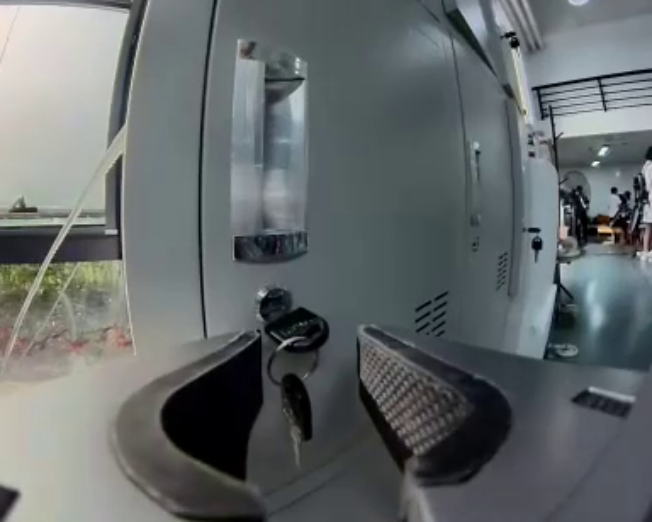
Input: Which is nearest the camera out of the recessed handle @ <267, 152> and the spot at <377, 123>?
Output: The recessed handle @ <267, 152>
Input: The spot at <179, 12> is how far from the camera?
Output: ~70 mm
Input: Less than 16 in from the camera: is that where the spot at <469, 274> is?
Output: Yes
